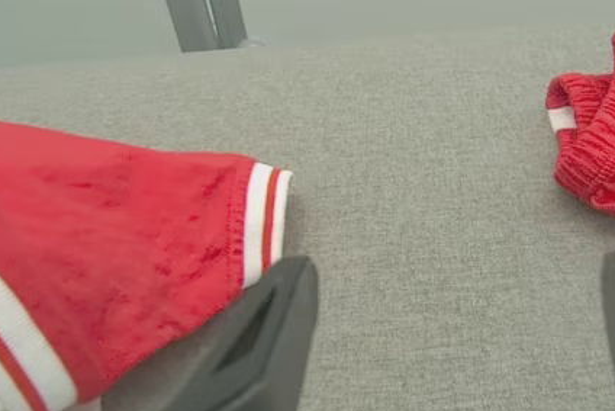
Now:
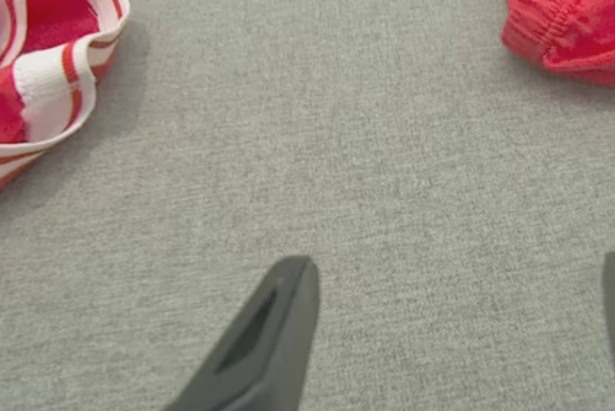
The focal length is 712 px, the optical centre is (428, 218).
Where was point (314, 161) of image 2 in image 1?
[384, 274]
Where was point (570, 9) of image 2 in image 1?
out of view
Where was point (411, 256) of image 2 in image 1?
[469, 369]
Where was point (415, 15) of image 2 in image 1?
[475, 144]
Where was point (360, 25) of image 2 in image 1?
[426, 150]
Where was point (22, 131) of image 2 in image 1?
moved
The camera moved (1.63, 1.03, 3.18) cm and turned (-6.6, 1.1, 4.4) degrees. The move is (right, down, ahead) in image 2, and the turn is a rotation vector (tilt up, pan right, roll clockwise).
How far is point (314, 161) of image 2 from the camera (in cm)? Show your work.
Match in image 1: (384, 274)
Lens distortion: small
Corrected for the turn = (384, 274) rotated by (6.6, -1.1, -4.4) degrees = (372, 196)
Disparity in x = 372 - 314 = 58 px
Pixels from centre = 372 - 428 = -56 px
Depth = (focal length * move right - pixels from centre * move ahead) / disparity = (712 * 1.63 - (-56) * 3.18) / 58 = (1160.56 - (-178.08)) / 58 = 1338.64 / 58 = 23.1 cm
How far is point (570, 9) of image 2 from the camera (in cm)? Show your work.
Match in image 1: out of view, so can't triangulate
Depth by eye ~ 23.1 cm
